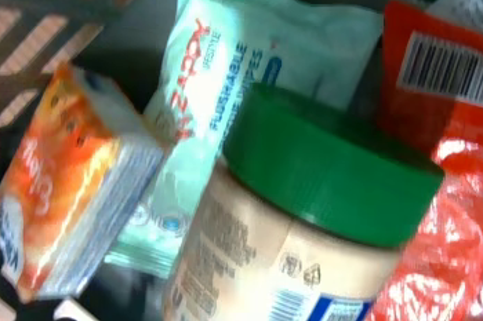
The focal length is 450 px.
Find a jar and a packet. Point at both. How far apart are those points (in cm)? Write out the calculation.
Jar: pixel (320, 190), depth ≈ 11.2 cm
Packet: pixel (87, 157), depth ≈ 14.4 cm
Gap in the image plane ≈ 7.4 cm
Depth gap = 14.4 - 11.2 = 3.2 cm
Total distance = √(gap in the image plane² + depth gap²) = √(7.4² + 3.2²) = 8.1 cm
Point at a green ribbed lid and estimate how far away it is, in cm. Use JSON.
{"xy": [311, 157], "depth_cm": 11.1}
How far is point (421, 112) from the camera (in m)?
0.159
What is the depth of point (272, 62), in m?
0.158
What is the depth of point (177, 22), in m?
0.156
